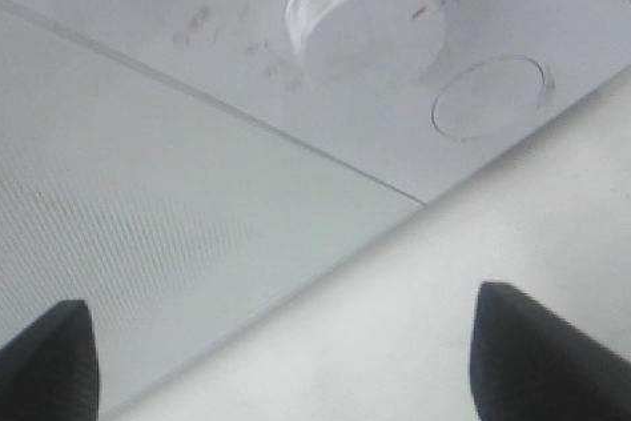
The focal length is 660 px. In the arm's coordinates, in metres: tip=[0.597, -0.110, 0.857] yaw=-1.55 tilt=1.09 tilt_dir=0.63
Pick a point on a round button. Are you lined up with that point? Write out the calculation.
Round button: pixel (491, 97)
Spot straight below the gripper: (578, 398)
Offset right in the image ~ 0.011 m (measured in the arm's xy plane; from this camera angle, the point appears left of the landing spot)
Offset up in the image ~ 0.079 m
Image right, in the arm's axes = (cos(yaw), sin(yaw)) = (cos(-1.55), sin(-1.55)) = (0.021, -1.000)
Image up, in the arm's axes = (-sin(yaw), cos(yaw)) = (1.000, 0.021)
Move = offset right * image right + offset up * image up = 0.011 * (0.021, -1.000) + 0.079 * (1.000, 0.021) = (0.079, -0.009) m
Goal = tip + move = (0.597, -0.110) + (0.079, -0.009) = (0.676, -0.119) m
Distance to move = sqrt(0.079**2 + (-0.009)**2) = 0.080 m
Lined up (within 0.02 m)? 0.080 >= 0.02, so no
